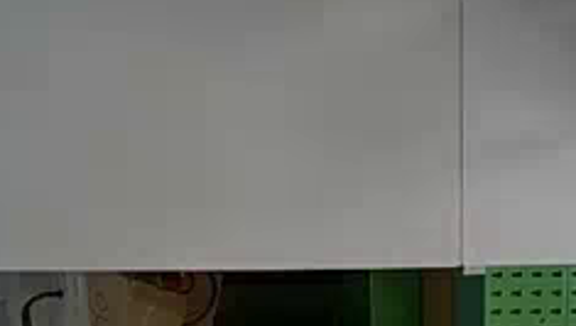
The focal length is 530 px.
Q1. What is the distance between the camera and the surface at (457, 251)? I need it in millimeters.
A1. That's 487 mm.

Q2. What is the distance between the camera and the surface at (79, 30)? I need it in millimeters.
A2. That's 472 mm.

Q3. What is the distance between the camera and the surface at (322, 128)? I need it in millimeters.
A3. That's 476 mm.

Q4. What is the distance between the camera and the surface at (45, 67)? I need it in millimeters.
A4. That's 476 mm.

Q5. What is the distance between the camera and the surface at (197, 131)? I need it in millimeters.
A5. That's 478 mm.

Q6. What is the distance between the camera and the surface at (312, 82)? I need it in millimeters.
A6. That's 471 mm.

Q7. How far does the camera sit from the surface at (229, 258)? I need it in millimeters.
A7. 491 mm, roughly.

